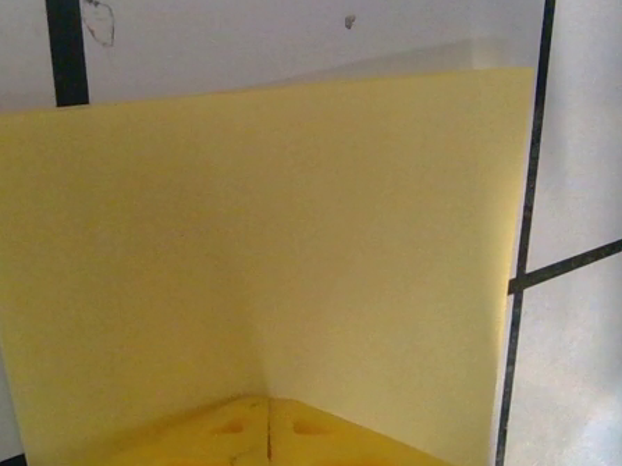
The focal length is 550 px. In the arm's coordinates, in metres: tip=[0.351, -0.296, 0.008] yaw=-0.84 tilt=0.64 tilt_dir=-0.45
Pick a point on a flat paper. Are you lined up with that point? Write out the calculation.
Flat paper: at (244, 251)
Where the gripper would land if it went straight down: (261, 426)
Gap right in the image ≈ -0.005 m
Gap up in the image ≈ 0.032 m
Image right, in the arm's axes = (cos(yaw), sin(yaw)) = (cos(-0.84), sin(-0.84)) = (0.667, -0.745)
Image up, in the arm's axes = (-sin(yaw), cos(yaw)) = (0.745, 0.667)
Move = gap right × image right + gap up × image up = -0.005 × (0.667, -0.745) + 0.032 × (0.745, 0.667) = (0.021, 0.025) m
New position = tip + move = (0.351, -0.296) + (0.021, 0.025) = (0.372, -0.271) m
Length of the move = √(0.021² + 0.025²) = 0.033 m
Lined up (within 0.02 m)? 0.033 ≥ 0.02, so no
